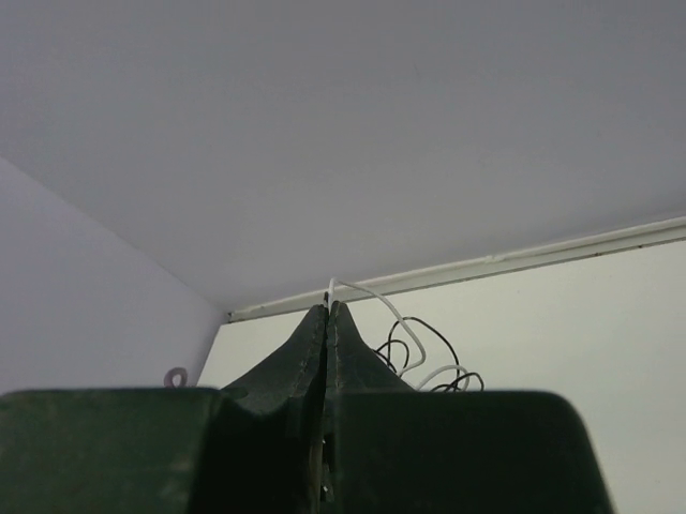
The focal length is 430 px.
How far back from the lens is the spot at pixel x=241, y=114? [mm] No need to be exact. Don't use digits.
Five hundred thirty-four millimetres.

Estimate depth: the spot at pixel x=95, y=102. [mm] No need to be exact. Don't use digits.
Five hundred fifty-five millimetres.

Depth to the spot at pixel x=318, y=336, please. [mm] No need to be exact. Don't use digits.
One hundred ten millimetres.

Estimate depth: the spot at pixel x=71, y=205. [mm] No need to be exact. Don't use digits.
Seven hundred fifty-three millimetres.

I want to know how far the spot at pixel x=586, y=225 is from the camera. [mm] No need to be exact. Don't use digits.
Five hundred eighty-eight millimetres.

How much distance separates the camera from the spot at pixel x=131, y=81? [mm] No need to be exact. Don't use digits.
Five hundred twenty-one millimetres.

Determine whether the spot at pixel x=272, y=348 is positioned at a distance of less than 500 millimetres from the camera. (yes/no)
No.

